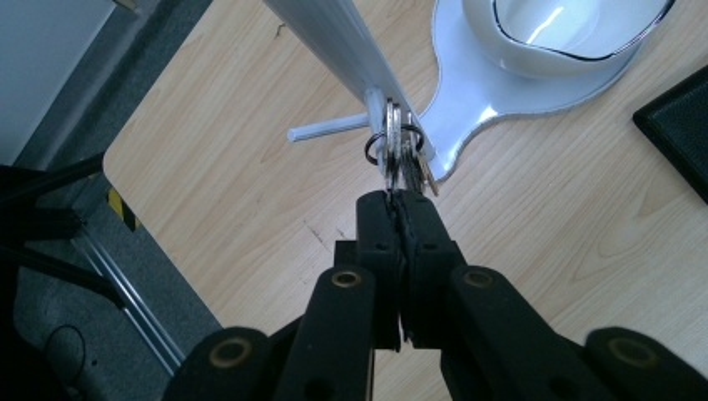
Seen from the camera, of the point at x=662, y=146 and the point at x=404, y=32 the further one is the point at x=404, y=32.
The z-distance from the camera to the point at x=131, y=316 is 121.1 cm.
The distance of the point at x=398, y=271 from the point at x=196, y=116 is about 40.0 cm.
